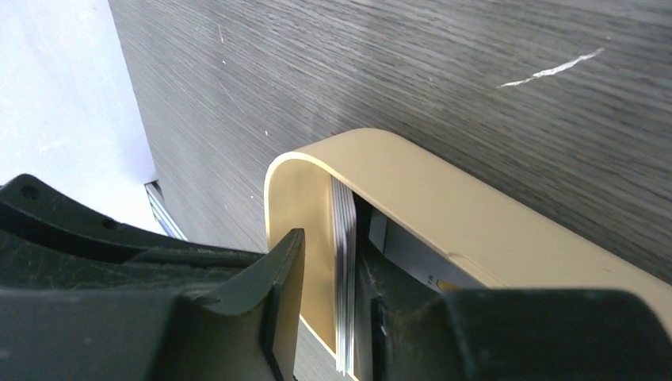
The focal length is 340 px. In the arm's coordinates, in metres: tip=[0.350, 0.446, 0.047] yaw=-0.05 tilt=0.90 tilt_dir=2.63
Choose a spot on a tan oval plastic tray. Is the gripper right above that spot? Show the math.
Tan oval plastic tray: pixel (444, 199)
Where the gripper would land: (334, 231)
Error right in the picture ≈ 0.049 m
Error up in the picture ≈ 0.040 m
Picture right, in the arm's axes = (cos(yaw), sin(yaw)) = (cos(-0.05), sin(-0.05)) = (0.999, -0.050)
Picture up, in the arm's axes = (-sin(yaw), cos(yaw)) = (0.050, 0.999)
Move = error right × picture right + error up × picture up = 0.049 × (0.999, -0.050) + 0.040 × (0.050, 0.999) = (0.051, 0.038) m
New position = tip + move = (0.350, 0.446) + (0.051, 0.038) = (0.401, 0.484) m
Distance to move = √(0.051² + 0.038²) = 0.064 m
Lined up (within 0.02 m)? 0.064 ≥ 0.02, so no
